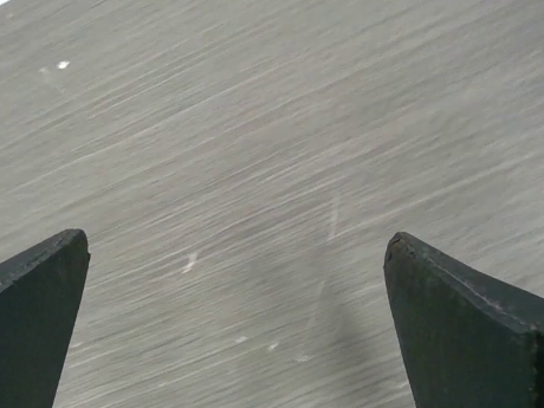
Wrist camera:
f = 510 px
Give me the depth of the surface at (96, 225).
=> About 34.3 cm
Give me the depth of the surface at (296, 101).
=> About 33.7 cm
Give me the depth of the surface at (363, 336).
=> About 27.8 cm
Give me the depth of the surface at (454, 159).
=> About 29.9 cm
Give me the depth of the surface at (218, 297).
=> About 30.5 cm
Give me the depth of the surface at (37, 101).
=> About 39.7 cm
